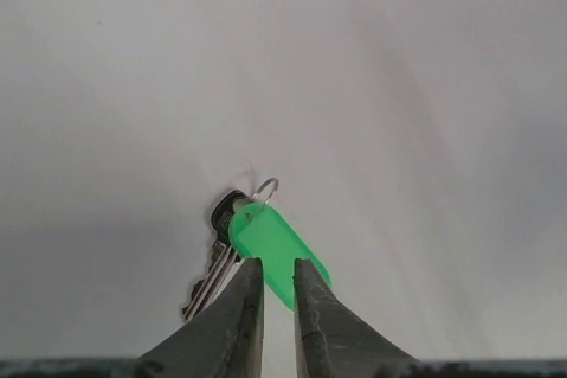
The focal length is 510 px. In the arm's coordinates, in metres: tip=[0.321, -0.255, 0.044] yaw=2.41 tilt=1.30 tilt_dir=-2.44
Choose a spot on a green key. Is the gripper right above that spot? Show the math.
Green key: pixel (264, 238)
Where the gripper would land: (231, 296)
Offset right in the image ≈ 0.011 m
Offset up in the image ≈ 0.022 m
Image right, in the arm's axes = (cos(yaw), sin(yaw)) = (cos(2.41), sin(2.41)) = (-0.744, 0.668)
Image up, in the arm's axes = (-sin(yaw), cos(yaw)) = (-0.668, -0.744)
Move = offset right · image right + offset up · image up = 0.011 · (-0.744, 0.668) + 0.022 · (-0.668, -0.744) = (-0.023, -0.009) m
New position = tip + move = (0.321, -0.255) + (-0.023, -0.009) = (0.298, -0.264) m
Distance to move = √((-0.023)² + (-0.009)²) = 0.025 m
Lined up (within 0.02 m)? 0.025 ≥ 0.02, so no
